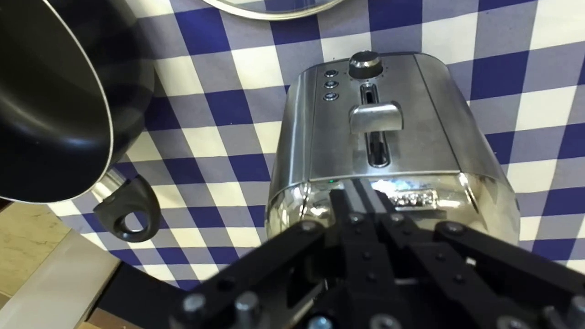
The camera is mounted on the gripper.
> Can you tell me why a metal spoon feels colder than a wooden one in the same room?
Metal conducts heat away from the hand faster than wood does.
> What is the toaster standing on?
A checkered cloth
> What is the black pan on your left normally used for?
It is normally used for cooking food on a stove.
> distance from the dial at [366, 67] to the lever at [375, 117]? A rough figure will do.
Measured point to point, the dial at [366, 67] and the lever at [375, 117] are 72 millimeters apart.
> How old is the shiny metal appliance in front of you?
I can't tell its age from the photo.
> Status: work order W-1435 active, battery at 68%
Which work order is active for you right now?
W-1435
